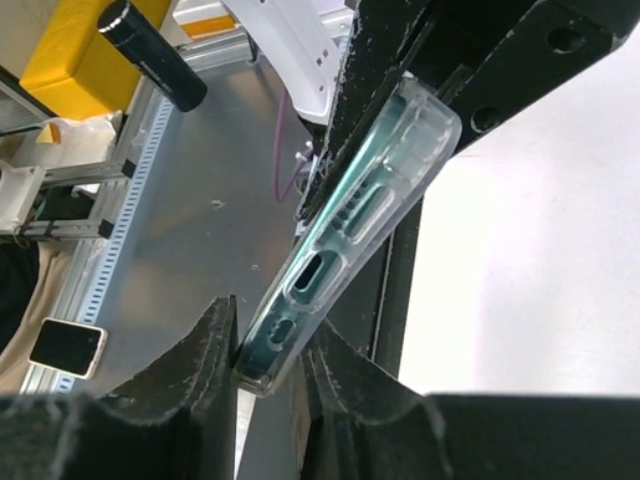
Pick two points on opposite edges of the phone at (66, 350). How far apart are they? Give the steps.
Actual span ≈ 7.5 cm
Edge pixels: (60, 370), (76, 323)
Span in the image = sqrt((76 - 60)^2 + (370 - 323)^2) = 50 px
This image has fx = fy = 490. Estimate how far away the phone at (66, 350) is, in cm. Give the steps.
Distance = focal length * actual span / span in the image = 490 * 7.5 / 50 = 73.5 cm
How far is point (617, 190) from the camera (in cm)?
46.9
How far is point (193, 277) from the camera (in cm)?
70.2
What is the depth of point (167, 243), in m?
0.761
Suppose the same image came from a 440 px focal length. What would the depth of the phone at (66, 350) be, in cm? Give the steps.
Distance = focal length * actual span / span in the image = 440 * 7.5 / 50 = 66.0 cm
